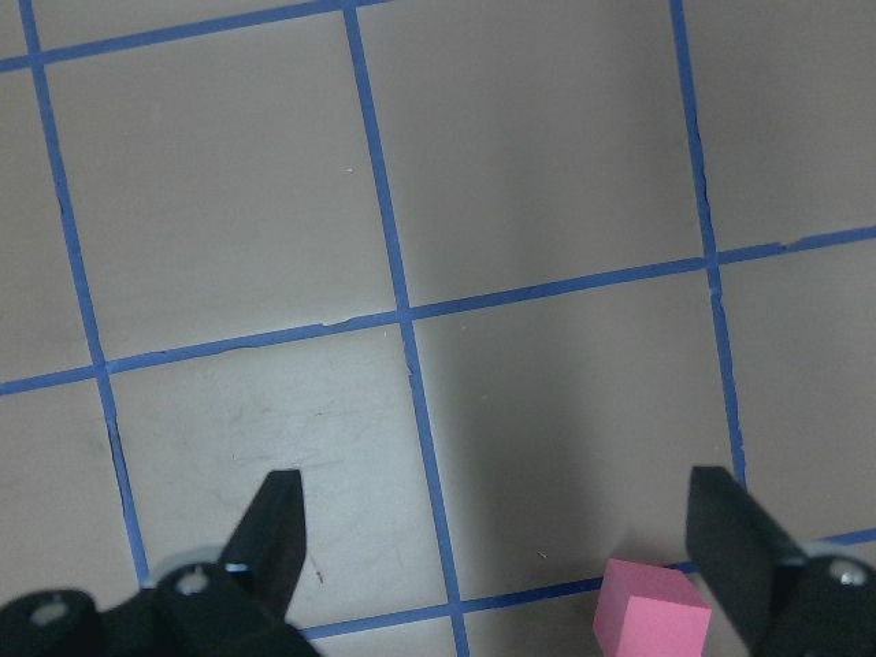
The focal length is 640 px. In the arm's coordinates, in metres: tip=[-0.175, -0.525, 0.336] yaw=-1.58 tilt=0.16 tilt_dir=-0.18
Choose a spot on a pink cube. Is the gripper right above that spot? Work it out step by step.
Pink cube: at (652, 615)
Going straight down, the gripper lands at: (463, 355)
Offset right in the image ≈ 0.128 m
Offset up in the image ≈ -0.180 m
Image right, in the arm's axes = (cos(yaw), sin(yaw)) = (cos(-1.58), sin(-1.58)) = (-0.009, -1.000)
Image up, in the arm's axes = (-sin(yaw), cos(yaw)) = (1.000, -0.009)
Move = offset right × image right + offset up × image up = 0.128 × (-0.009, -1.000) + (-0.180) × (1.000, -0.009) = (-0.181, -0.126) m
Goal = tip + move = (-0.175, -0.525) + (-0.181, -0.126) = (-0.356, -0.651) m
Distance to move = √((-0.181)² + (-0.126)²) = 0.221 m
Lined up (within 0.02 m)? 0.221 ≥ 0.02, so no
